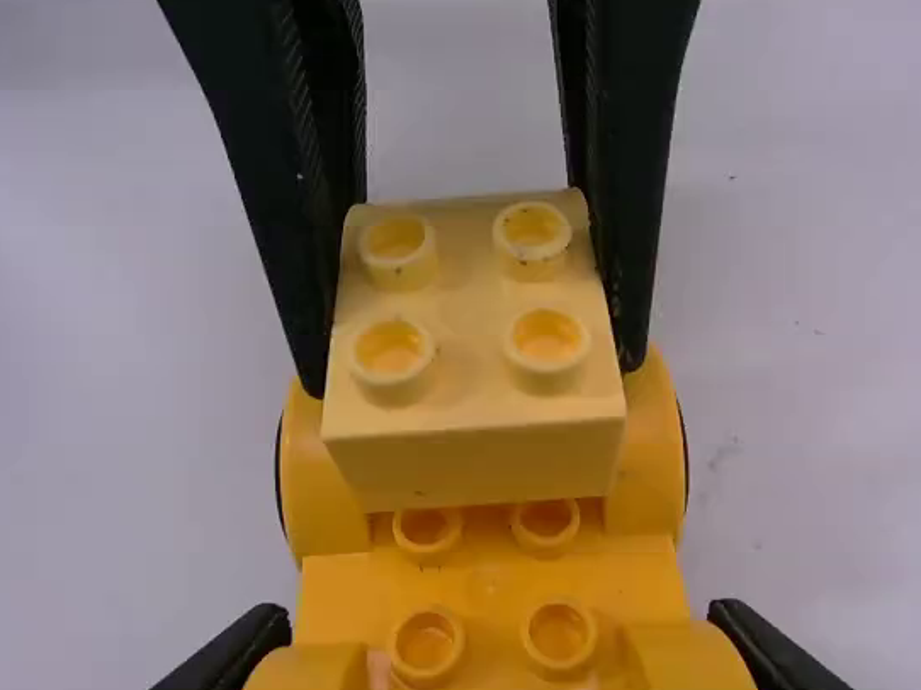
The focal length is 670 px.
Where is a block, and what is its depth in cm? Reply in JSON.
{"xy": [474, 393], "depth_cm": 7.3}
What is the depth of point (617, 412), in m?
0.071
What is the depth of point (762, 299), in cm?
15.3
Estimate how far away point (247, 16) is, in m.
0.067
